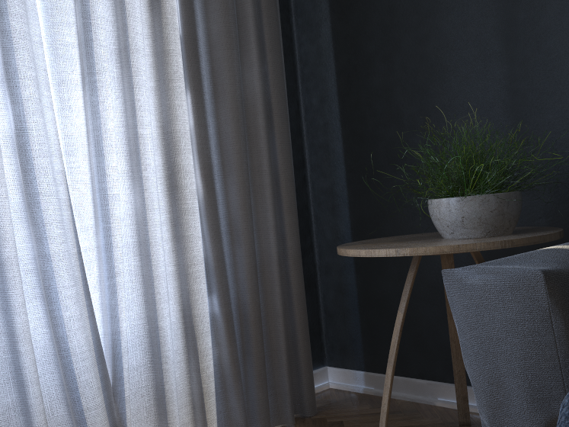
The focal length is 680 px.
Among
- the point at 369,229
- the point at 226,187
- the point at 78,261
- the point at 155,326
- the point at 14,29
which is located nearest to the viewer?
the point at 14,29

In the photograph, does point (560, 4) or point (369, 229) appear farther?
point (369, 229)

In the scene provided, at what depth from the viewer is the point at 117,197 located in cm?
185

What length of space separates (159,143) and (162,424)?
823mm

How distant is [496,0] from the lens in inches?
83.9

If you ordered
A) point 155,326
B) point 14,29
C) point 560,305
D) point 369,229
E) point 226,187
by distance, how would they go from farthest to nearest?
point 369,229, point 226,187, point 155,326, point 14,29, point 560,305

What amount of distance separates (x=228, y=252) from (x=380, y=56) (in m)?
0.90

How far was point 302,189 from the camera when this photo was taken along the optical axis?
2.70 metres

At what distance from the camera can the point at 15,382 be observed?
1.60m

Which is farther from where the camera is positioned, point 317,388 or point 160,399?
point 317,388

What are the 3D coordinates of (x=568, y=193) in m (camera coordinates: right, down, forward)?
(0.83, -0.06, 2.02)

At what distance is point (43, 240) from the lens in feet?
5.42

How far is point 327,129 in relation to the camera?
2.64 m

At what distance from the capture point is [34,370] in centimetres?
161

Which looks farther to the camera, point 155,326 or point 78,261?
point 155,326

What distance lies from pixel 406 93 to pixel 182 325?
1.11 metres

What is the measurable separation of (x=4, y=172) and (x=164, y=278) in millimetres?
563

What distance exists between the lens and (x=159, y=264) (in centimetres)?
194

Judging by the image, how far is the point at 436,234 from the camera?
80.9 inches

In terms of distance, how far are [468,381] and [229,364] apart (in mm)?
812

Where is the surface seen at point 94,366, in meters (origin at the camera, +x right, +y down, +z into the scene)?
(-0.50, 0.40, 1.75)

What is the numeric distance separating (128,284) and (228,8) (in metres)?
0.95

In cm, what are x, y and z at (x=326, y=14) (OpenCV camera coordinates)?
(16, -77, 260)
